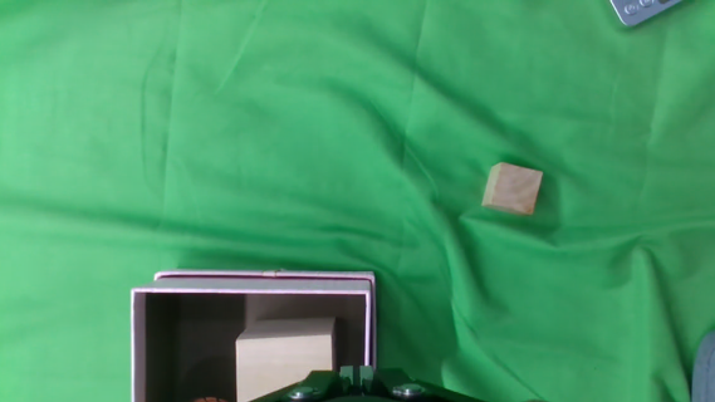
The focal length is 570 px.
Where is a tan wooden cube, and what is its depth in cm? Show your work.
Position in the image: (283, 347)
Edges: (236, 362), (333, 358)
Apparent span = √((333 − 236)² + (362 − 358)²) = 97 px
True span ≈ 6.1 cm
Distance = focal length × true span ÷ apparent span = 570 × 6.1 ÷ 97 = 35.8 cm
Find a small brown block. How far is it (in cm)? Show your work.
Position in the image: (515, 181)
Edges: (487, 182), (537, 195)
Apparent span = √((537 − 487)² + (195 − 182)²) = 52 px
True span ≈ 3.6 cm
Distance = focal length × true span ÷ apparent span = 570 × 3.6 ÷ 52 = 39.5 cm
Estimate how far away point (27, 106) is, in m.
0.42
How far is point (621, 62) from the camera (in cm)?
42.6
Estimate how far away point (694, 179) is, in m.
0.42
